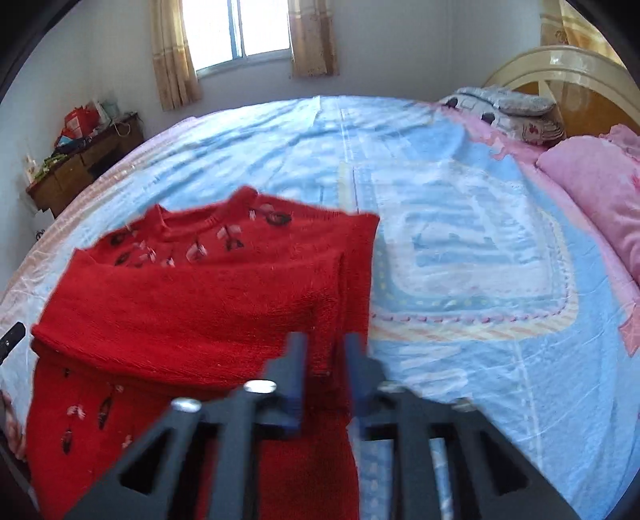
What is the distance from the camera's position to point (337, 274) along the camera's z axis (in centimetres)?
15.0

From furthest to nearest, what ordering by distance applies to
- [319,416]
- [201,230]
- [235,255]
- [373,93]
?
1. [373,93]
2. [201,230]
3. [235,255]
4. [319,416]

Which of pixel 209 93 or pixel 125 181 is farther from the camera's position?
pixel 209 93

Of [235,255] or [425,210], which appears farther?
[425,210]

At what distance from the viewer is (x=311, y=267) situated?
0.518 feet

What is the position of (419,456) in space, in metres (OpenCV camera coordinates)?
(0.025, 0.046, 0.046)

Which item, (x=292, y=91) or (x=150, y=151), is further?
(x=292, y=91)

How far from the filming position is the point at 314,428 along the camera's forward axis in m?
0.107

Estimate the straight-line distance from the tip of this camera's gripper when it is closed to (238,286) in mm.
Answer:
73

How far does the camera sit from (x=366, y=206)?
0.821 feet

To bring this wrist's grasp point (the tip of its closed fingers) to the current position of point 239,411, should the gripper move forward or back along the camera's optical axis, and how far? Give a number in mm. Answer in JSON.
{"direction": "back", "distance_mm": 65}

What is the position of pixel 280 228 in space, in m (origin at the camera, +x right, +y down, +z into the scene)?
(-0.038, -0.043, 0.219)

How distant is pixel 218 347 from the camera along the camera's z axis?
5.32 inches

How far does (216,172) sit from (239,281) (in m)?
0.284

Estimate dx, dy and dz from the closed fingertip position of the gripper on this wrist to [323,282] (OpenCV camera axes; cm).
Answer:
(-0.1, -3.2, 1.8)

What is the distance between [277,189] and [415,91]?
187.3 centimetres

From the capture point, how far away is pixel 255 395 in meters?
0.071

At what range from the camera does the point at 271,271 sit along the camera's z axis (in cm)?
16.4

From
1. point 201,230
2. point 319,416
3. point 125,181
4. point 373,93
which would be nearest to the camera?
point 319,416

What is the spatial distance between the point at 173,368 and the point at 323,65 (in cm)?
188.9

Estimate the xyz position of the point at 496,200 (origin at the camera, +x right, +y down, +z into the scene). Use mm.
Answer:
(235, -101, 259)

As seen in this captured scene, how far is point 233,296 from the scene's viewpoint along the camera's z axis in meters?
0.157

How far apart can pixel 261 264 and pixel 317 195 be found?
0.122m

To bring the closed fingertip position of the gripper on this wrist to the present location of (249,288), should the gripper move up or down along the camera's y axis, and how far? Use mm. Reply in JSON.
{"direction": "up", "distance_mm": 28}

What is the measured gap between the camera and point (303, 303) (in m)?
0.141

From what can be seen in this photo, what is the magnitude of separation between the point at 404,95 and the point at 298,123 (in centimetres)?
148.7

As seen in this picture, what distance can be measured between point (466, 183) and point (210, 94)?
83.45 inches
